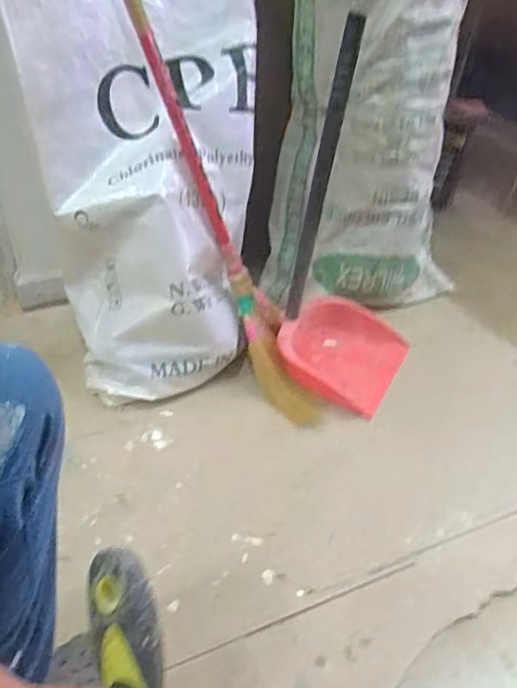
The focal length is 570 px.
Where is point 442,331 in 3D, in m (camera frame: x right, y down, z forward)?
(0.420, -0.010, 1.390)

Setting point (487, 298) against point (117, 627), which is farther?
point (487, 298)

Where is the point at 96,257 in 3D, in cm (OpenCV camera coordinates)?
(-31.2, -15.2, 110.9)

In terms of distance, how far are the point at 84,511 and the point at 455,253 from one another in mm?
1211

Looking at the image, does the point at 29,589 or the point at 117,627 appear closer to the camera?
the point at 117,627

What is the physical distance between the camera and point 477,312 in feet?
4.74

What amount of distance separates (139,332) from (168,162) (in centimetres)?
28.5

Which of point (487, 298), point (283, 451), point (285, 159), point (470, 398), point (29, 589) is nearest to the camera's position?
point (29, 589)

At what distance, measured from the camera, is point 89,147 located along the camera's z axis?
1017 mm

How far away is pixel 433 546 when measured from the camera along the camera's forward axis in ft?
2.88

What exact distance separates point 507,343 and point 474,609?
72.4 centimetres

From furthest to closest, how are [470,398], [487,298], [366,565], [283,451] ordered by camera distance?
[487,298], [470,398], [283,451], [366,565]

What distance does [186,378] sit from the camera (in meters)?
1.10

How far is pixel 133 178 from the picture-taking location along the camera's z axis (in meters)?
1.00

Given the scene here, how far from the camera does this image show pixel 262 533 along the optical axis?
0.88 m

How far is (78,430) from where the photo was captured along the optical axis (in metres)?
1.03

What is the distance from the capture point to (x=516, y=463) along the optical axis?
1040 millimetres

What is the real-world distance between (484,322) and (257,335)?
579mm

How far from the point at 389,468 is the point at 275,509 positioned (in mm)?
229

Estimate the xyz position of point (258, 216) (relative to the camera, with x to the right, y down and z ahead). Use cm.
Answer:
(-0.9, -27.4, 141.3)

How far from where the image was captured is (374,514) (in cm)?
91.9

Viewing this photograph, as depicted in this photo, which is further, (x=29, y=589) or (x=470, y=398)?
(x=470, y=398)

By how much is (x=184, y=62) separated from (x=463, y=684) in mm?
1070
